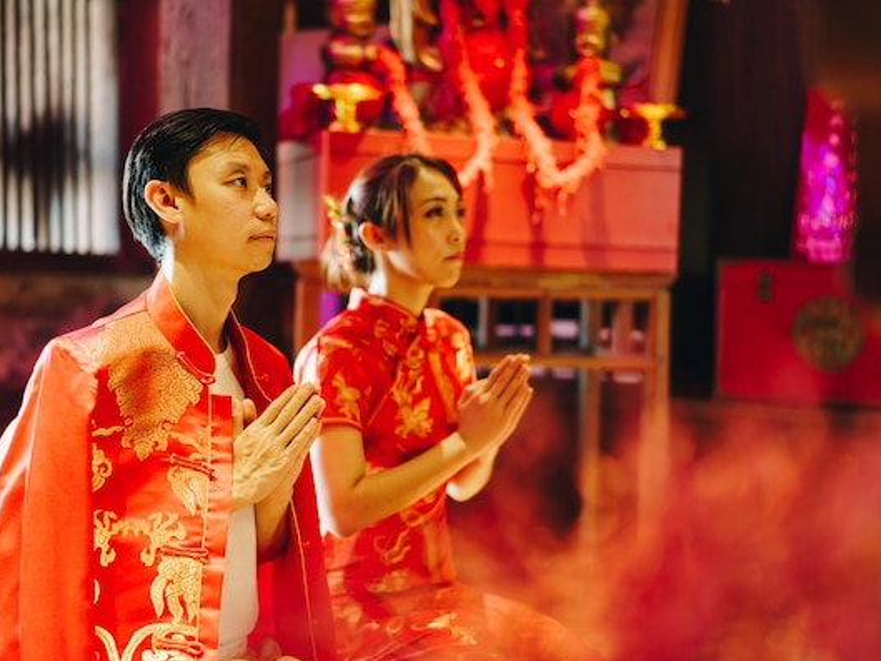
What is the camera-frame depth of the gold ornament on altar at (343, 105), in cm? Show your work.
Edges: (313, 93), (383, 93)
True size parallel to the image plane ≈ 20.8 cm
Size in pixels = 383 - 313 = 70 px
Focal length ≈ 1290 px
Depth = focal length * true size / size in pixels = 1290 * 20.8 / 70 = 383.3 cm
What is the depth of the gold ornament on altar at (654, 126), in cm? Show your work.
Edges: (621, 112), (685, 112)
True size parallel to the image plane ≈ 20.9 cm
Size in pixels = 685 - 621 = 64 px
Depth = focal length * true size / size in pixels = 1290 * 20.9 / 64 = 421.3 cm
